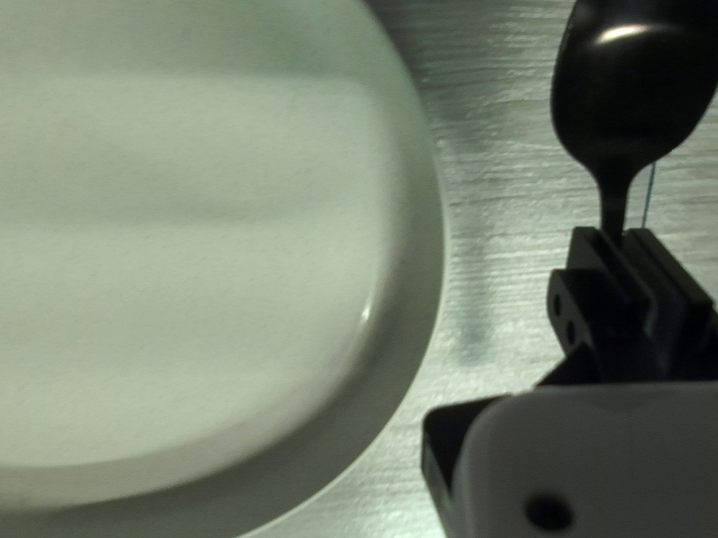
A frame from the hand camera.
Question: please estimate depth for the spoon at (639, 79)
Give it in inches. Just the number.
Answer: 5.2

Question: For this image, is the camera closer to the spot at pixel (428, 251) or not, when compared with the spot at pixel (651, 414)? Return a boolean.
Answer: false

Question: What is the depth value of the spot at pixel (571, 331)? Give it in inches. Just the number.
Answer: 4.8

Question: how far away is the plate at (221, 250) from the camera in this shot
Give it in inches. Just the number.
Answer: 7.9

